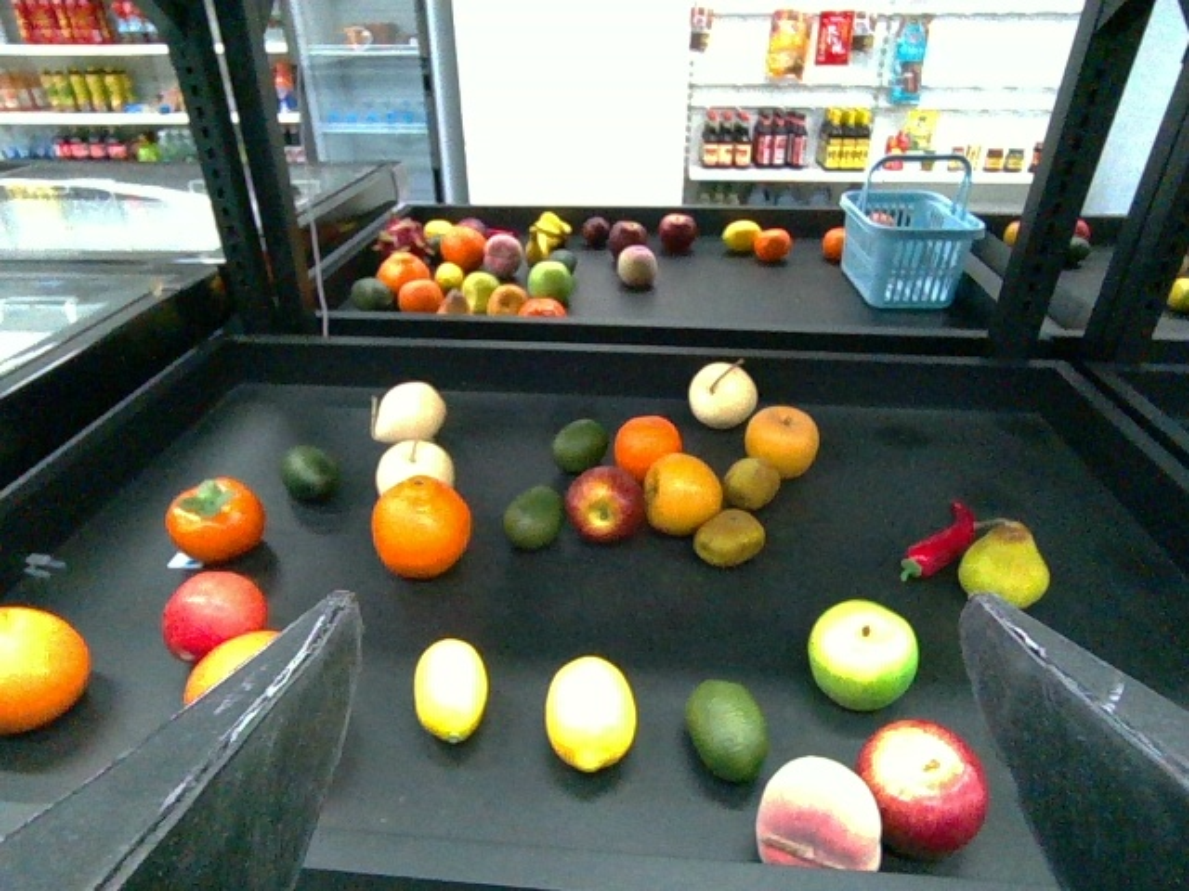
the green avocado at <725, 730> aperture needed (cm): 6.0
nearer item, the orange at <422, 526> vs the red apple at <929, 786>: red apple
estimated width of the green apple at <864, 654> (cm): 8.4
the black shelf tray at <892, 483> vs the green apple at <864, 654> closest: green apple
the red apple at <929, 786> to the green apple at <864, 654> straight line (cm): 11.7
